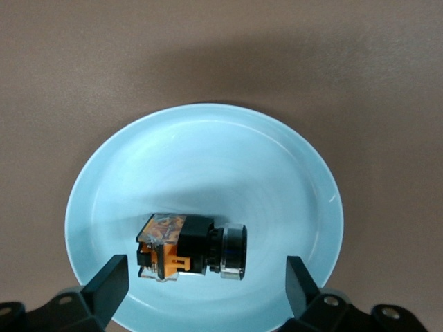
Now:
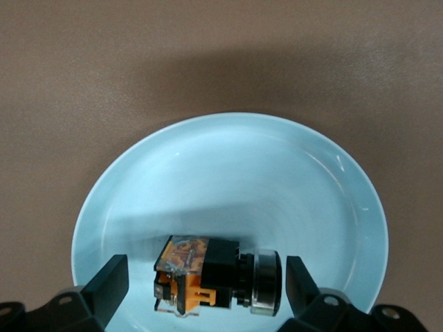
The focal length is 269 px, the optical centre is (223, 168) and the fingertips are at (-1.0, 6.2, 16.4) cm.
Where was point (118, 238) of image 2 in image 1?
[106, 218]
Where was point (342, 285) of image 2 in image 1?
[307, 256]
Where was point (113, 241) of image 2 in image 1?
[102, 220]
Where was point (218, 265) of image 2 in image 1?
[192, 237]
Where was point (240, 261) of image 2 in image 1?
[211, 234]
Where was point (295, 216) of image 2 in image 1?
[263, 196]
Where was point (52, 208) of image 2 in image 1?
[47, 192]
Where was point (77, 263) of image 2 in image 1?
[71, 241]
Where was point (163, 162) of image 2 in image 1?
[143, 148]
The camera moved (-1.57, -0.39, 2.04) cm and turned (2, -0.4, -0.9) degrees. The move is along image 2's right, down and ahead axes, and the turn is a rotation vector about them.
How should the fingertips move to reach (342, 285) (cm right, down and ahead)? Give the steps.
Same point in image 1: (307, 256)
Lens distortion: small
With the camera's turn undone = (307, 256) rotated by (-2, 0.4, 0.9) degrees = (309, 268)
Disparity in x = 309 - 342 = -33 px
Pixels from centre = 309 - 223 = 86 px
Depth = (focal length * move right - pixels from centre * move ahead) / disparity = (269 * (-1.57) - 86 * 2.04) / (-33) = (-422.33 - 175.44) / (-33) = -597.77 / (-33) = 18.1 cm
Right of the camera = (x - centre x) * depth / focal length = (342 - 223) * 18.1 / 269 = 8.0 cm
Down from the camera = (y - centre y) * depth / focal length = (285 - 168) * 18.1 / 269 = 7.9 cm
From the fingertips = (right, down, depth) - fingertips = (8.0, 7.9, 18.1) - (-1.0, 6.2, 16.4) = (9.0, 1.7, 1.7) cm
Between the fingers? no
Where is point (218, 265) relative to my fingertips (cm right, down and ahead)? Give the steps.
Same point in image 1: (192, 237)
Lens distortion: small
With the camera's turn undone = (192, 237) rotated by (-2, 0.4, 0.9) degrees = (192, 247)
Disparity in x = 192 - 218 = -26 px
Pixels from centre = 192 - 223 = -31 px
Depth = (focal length * move right - pixels from centre * move ahead) / disparity = (269 * (-1.57) - (-31) * 2.04) / (-26) = (-422.33 - (-63.24)) / (-26) = -359.09 / (-26) = 13.8 cm
Right of the camera = (x - centre x) * depth / focal length = (218 - 223) * 13.8 / 269 = -0.3 cm
Down from the camera = (y - centre y) * depth / focal length = (265 - 168) * 13.8 / 269 = 5.0 cm
From the fingertips = (right, down, depth) - fingertips = (-0.3, 5.0, 13.8) - (-1.0, 6.2, 16.4) = (0.7, -1.2, -2.6) cm
Between the fingers? maybe
